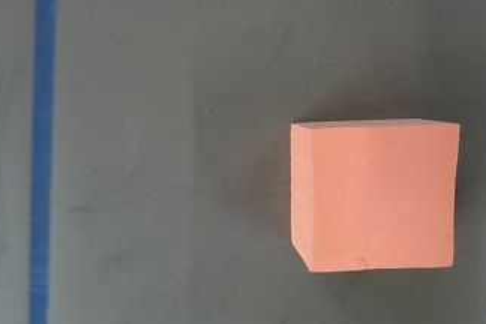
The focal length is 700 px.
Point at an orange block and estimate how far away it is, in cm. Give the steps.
Pixel: (372, 182)
Edge pixels: (375, 120), (375, 267)
Apparent span = 267 − 120 = 147 px
Physical span ≈ 6.1 cm
Depth = focal length × physical span / apparent span = 700 × 6.1 / 147 = 29.0 cm
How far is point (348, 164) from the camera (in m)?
0.285
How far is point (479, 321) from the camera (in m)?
0.360
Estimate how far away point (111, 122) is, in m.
0.339
